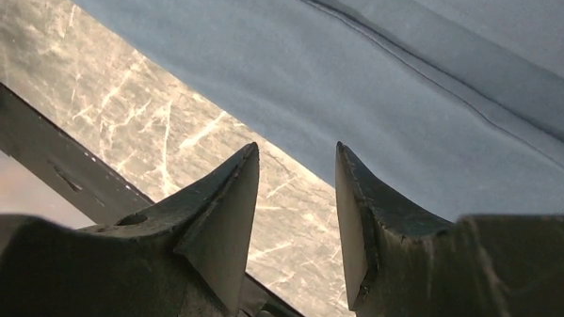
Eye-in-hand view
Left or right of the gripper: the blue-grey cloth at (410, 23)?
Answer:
Right, no doubt.
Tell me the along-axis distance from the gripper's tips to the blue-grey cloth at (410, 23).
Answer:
0.084 meters more.
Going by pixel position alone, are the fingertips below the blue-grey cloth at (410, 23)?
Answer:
Yes.
